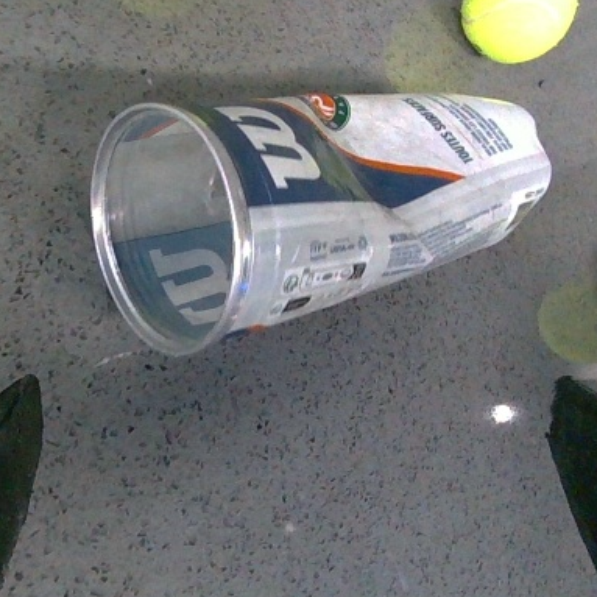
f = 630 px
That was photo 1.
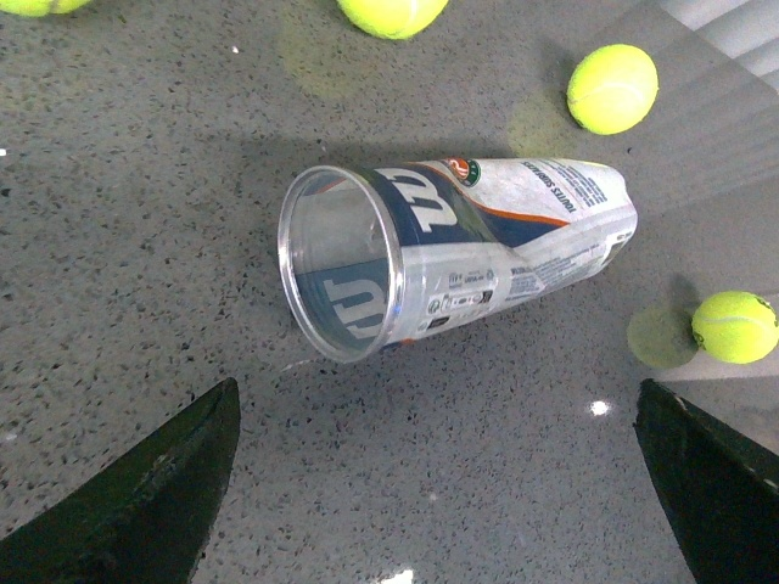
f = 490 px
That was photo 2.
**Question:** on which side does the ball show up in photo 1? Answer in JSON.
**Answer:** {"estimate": "right"}

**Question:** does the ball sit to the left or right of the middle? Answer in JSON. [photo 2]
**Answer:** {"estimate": "right"}

